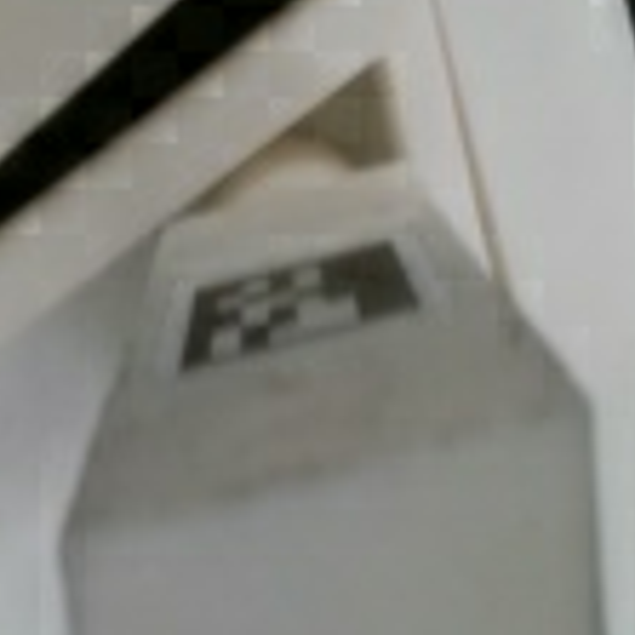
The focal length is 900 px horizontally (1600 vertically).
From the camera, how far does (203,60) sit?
0.127 meters

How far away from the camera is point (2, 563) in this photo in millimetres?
144

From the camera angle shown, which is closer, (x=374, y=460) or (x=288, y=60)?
(x=374, y=460)

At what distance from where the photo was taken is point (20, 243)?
113 millimetres

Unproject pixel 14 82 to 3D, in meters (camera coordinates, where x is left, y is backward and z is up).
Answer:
(0.038, -0.110, 0.016)

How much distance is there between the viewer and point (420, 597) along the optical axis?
0.060 m

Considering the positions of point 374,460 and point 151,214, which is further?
point 151,214

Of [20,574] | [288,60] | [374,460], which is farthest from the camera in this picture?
[20,574]

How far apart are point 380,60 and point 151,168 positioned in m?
0.030

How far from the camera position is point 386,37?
11.1cm

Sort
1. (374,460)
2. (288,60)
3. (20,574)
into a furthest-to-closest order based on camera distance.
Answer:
1. (20,574)
2. (288,60)
3. (374,460)

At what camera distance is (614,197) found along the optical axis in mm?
115

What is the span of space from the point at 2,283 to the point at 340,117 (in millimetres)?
48

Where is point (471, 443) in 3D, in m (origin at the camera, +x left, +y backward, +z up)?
(-0.010, -0.059, -0.005)

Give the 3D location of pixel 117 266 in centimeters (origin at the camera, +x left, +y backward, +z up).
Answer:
(3.1, -13.9, 0.4)

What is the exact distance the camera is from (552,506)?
59mm

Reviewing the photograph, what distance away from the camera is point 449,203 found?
0.115 meters

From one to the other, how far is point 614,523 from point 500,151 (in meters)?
0.031

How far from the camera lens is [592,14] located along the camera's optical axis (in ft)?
0.367

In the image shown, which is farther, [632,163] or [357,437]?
[632,163]

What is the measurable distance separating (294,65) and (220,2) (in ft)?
0.068

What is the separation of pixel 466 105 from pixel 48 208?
0.173 ft
